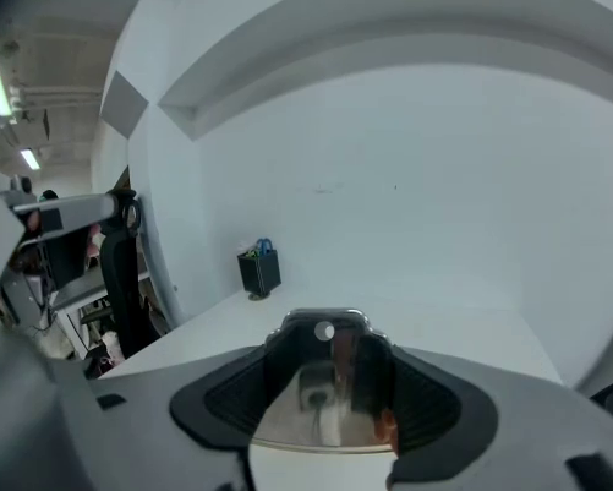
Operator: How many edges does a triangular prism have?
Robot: Nine edges
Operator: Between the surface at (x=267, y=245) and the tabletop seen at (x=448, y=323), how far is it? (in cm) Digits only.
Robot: 53.3
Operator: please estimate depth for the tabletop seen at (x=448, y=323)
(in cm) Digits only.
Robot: 30.9
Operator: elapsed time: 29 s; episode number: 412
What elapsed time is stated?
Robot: The stated elapsed time is 29 seconds.
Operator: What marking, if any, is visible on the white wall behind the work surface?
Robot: The white wall is mostly plain, with a few faint small marks or smudges.
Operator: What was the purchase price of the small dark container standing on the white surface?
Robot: The photo cannot show what the container cost.
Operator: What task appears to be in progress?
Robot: Possibly handling an object with a gripper
